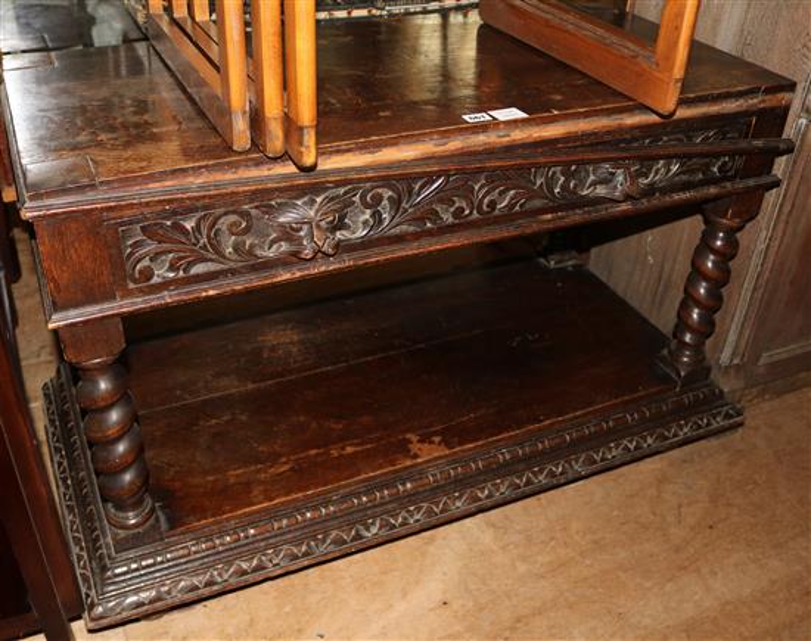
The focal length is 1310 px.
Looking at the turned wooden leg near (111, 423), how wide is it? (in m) 0.08 m
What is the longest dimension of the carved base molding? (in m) 1.22 m
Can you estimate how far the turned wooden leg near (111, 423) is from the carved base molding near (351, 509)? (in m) 0.48 m
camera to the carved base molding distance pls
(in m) 2.34 m
